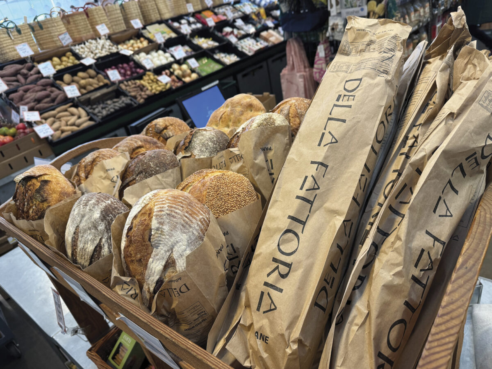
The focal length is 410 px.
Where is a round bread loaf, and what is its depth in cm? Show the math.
Location: (161, 237)
Opposite edges: (142, 300), (185, 192)
Size in the image = √((185 − 142)² + (300 − 192)²) = 116 px
True size ≈ 20.1 cm
Depth = focal length × true size ÷ size in the image = 410 × 20.1 ÷ 116 = 71.0 cm
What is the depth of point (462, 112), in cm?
57.7
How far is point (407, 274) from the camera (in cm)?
55.5
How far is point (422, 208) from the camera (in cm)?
56.1
